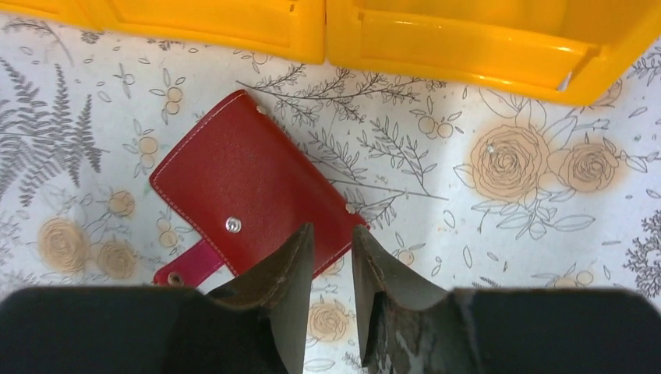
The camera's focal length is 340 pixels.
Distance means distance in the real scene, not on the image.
pixel <8, 154> to pixel <571, 139> straight line: 35 cm.
distance from camera to pixel <8, 154>: 22 cm.
pixel <32, 262> camera range: 24 cm.
